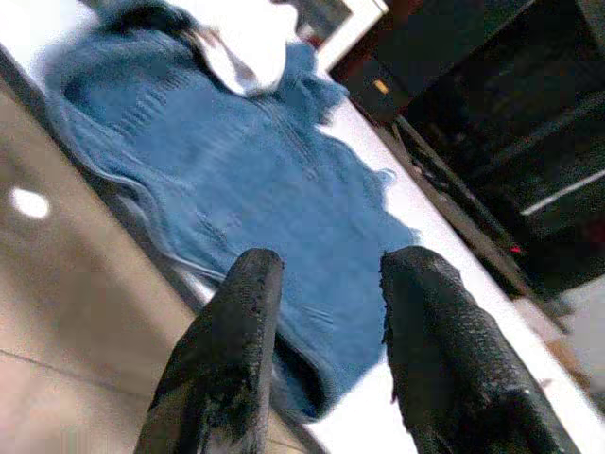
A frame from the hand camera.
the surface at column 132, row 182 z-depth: 7.9 inches.
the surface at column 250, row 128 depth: 13.3 inches.
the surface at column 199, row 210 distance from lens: 9.3 inches.
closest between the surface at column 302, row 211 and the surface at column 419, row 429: The surface at column 419, row 429.
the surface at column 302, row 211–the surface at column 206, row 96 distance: 4.8 inches.
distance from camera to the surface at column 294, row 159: 14.8 inches.
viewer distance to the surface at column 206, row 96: 11.7 inches.
